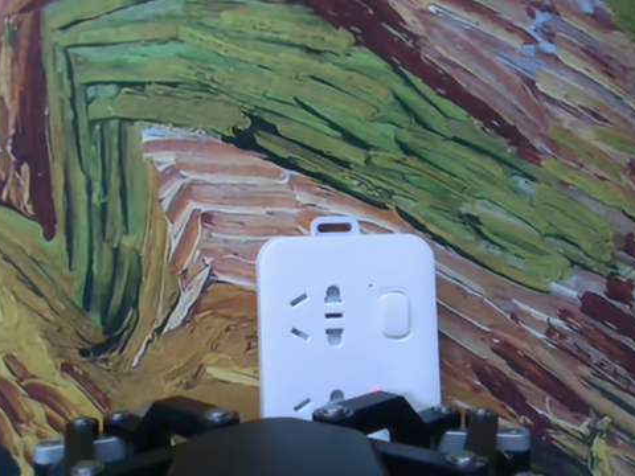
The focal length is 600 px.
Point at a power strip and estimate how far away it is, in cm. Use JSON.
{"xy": [348, 299], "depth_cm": 23.8}
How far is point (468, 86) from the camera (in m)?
0.273
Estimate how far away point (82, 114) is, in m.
0.256
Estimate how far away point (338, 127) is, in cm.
26.7
